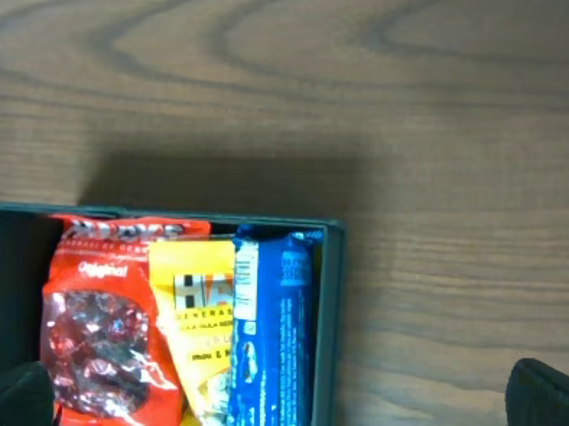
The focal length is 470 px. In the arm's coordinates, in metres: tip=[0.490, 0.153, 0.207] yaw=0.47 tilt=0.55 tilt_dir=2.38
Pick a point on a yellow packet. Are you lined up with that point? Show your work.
Yellow packet: at (192, 264)
Going straight down, the gripper lands at: (336, 316)
Error right in the picture ≈ -0.083 m
Error up in the picture ≈ 0.029 m
Picture right, in the arm's axes = (cos(yaw), sin(yaw)) = (cos(0.47), sin(0.47)) = (0.892, 0.453)
Picture up, in the arm's axes = (-sin(yaw), cos(yaw)) = (-0.453, 0.892)
Move = error right × picture right + error up × picture up = -0.083 × (0.892, 0.453) + 0.029 × (-0.453, 0.892) = (-0.087, -0.012) m
New position = tip + move = (0.490, 0.153) + (-0.087, -0.012) = (0.403, 0.141) m
Distance to move = √((-0.087)² + (-0.012)²) = 0.088 m
Lined up (within 0.02 m)? 0.088 ≥ 0.02, so no
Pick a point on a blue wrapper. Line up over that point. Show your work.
Blue wrapper: at (272, 357)
Going straight down, the gripper lands at: (336, 316)
Error right in the picture ≈ -0.029 m
Error up in the picture ≈ -0.018 m
Picture right, in the arm's axes = (cos(yaw), sin(yaw)) = (cos(0.47), sin(0.47)) = (0.892, 0.453)
Picture up, in the arm's axes = (-sin(yaw), cos(yaw)) = (-0.453, 0.892)
Move = error right × picture right + error up × picture up = -0.029 × (0.892, 0.453) + (-0.018) × (-0.453, 0.892) = (-0.018, -0.029) m
New position = tip + move = (0.490, 0.153) + (-0.018, -0.029) = (0.472, 0.124) m
Distance to move = √((-0.018)² + (-0.029)²) = 0.034 m
Already lined up (within 0.02 m)? 0.034 ≥ 0.02, so no
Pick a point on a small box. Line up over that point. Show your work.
Small box: at (25, 237)
Going straight down, the gripper lands at: (336, 316)
Error right in the picture ≈ -0.189 m
Error up in the picture ≈ 0.045 m
Picture right, in the arm's axes = (cos(yaw), sin(yaw)) = (cos(0.47), sin(0.47)) = (0.892, 0.453)
Picture up, in the arm's axes = (-sin(yaw), cos(yaw)) = (-0.453, 0.892)
Move = error right × picture right + error up × picture up = -0.189 × (0.892, 0.453) + 0.045 × (-0.453, 0.892) = (-0.189, -0.045) m
New position = tip + move = (0.490, 0.153) + (-0.189, -0.045) = (0.301, 0.108) m
Distance to move = √((-0.189)² + (-0.045)²) = 0.194 m
Already lined up (within 0.02 m)? 0.194 ≥ 0.02, so no
